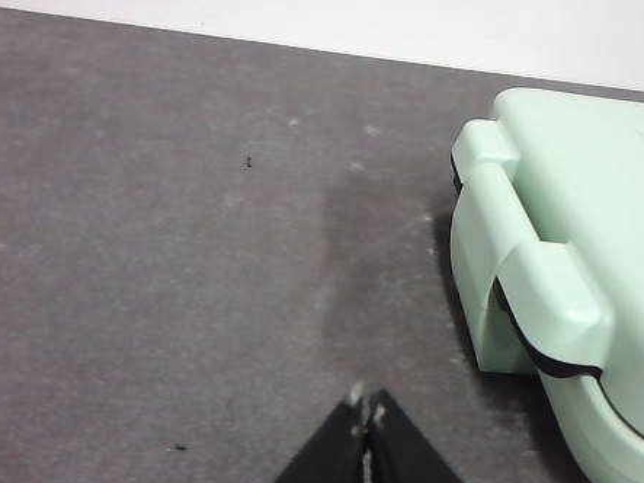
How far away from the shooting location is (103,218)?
375mm

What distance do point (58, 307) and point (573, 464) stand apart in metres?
0.233

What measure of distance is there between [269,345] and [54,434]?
0.093 metres

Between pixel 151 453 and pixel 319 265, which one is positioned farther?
pixel 319 265

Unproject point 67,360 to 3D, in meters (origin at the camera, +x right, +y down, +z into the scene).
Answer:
(-0.105, 0.049, 0.281)

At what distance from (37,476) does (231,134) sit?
30.5 cm

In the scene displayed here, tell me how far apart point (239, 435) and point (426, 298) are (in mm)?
132

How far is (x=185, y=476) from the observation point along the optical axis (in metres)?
0.238

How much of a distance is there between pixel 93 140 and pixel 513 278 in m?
0.312

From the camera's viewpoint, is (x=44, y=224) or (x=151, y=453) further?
(x=44, y=224)

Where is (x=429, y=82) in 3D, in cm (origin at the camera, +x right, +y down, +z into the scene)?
(10.6, -15.7, 64.8)

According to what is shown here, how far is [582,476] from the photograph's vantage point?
254 mm

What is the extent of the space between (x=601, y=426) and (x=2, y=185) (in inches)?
13.39

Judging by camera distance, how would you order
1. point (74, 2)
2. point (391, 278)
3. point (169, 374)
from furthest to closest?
point (74, 2) → point (391, 278) → point (169, 374)

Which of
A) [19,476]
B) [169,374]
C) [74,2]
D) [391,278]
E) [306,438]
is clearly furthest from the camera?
[74,2]

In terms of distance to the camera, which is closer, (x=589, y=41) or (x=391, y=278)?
(x=391, y=278)

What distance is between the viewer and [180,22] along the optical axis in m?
0.682

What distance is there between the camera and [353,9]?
26.72 inches

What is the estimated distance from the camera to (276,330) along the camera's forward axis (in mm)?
310

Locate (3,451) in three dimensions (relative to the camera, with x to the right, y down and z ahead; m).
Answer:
(-0.112, 0.074, 0.240)

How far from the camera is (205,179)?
1.399ft

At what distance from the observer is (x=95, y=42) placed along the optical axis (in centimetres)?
62.3

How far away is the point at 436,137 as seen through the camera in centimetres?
53.2
